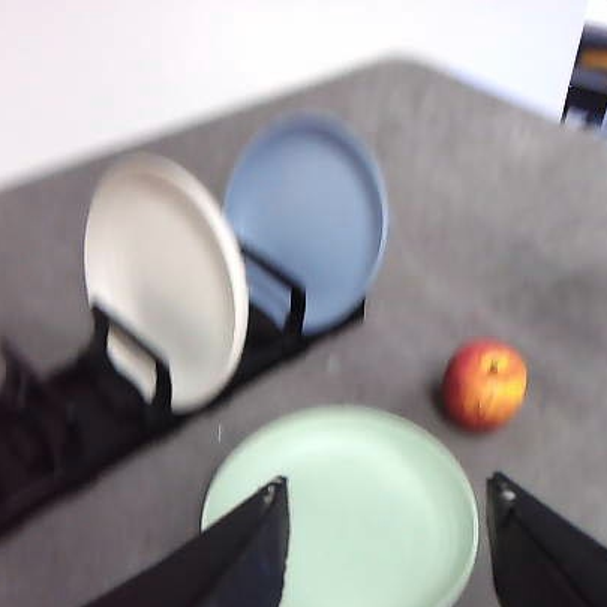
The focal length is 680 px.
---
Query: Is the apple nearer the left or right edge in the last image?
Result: right
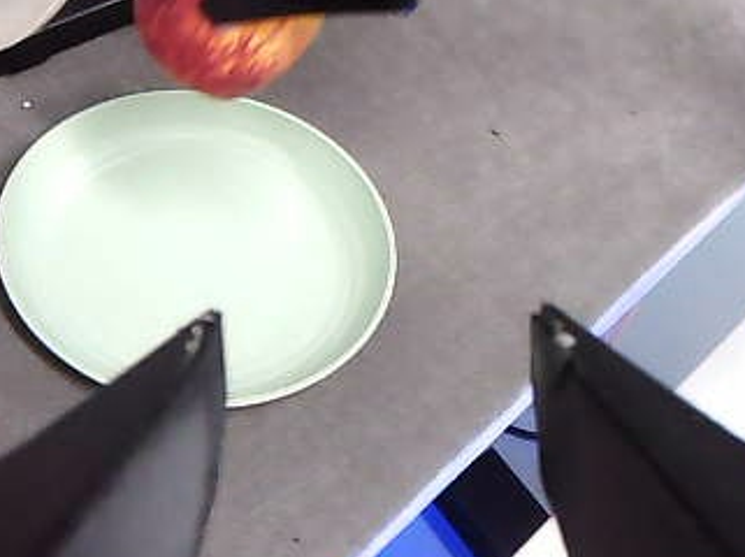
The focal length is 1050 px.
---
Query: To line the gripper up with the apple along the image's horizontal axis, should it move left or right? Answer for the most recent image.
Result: left
